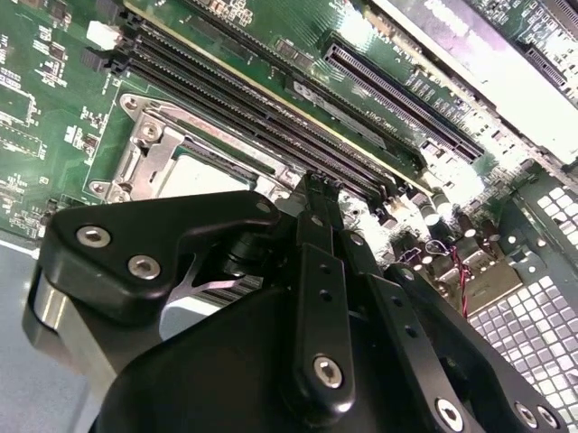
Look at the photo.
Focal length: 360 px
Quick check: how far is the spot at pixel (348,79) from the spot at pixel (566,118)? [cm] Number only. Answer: 8.5
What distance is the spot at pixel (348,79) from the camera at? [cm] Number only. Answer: 15.3
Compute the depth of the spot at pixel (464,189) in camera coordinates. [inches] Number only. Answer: 7.6
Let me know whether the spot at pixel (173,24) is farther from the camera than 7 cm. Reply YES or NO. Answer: YES
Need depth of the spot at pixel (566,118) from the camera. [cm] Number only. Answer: 8.9
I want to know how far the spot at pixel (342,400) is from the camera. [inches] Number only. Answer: 2.4
